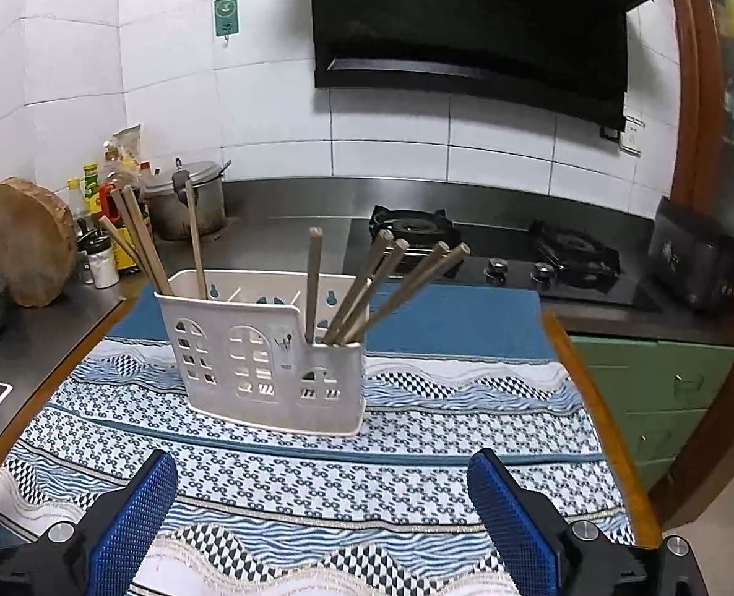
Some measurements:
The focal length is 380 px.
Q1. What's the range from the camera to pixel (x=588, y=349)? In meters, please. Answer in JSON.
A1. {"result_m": 0.665}

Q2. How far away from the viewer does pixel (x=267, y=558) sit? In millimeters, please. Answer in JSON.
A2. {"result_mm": 238}

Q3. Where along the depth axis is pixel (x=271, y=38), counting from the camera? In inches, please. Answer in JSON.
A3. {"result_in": 34.3}

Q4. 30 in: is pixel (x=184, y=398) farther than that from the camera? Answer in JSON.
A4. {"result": false}

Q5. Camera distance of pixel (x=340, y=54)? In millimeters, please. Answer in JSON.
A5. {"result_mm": 863}

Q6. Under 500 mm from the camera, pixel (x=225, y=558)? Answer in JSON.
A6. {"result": true}

